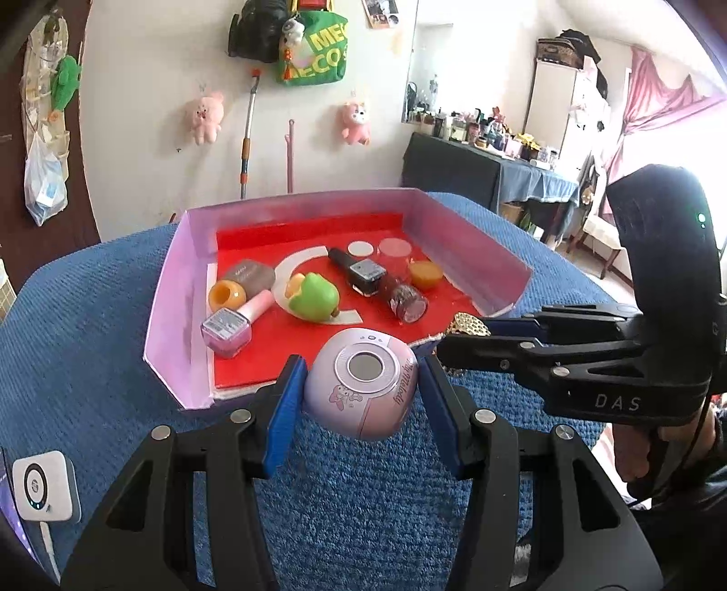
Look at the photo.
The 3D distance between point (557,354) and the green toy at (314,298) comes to 7 inches.
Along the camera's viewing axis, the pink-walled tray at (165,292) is 7 inches out.
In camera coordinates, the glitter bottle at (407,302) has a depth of 10 inches.
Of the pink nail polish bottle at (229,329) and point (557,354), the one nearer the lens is point (557,354).
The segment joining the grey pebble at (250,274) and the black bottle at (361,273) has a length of 4 inches.
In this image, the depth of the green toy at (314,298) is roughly 9 inches.
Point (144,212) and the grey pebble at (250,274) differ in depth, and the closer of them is the grey pebble at (250,274).
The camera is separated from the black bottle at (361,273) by 11 inches.
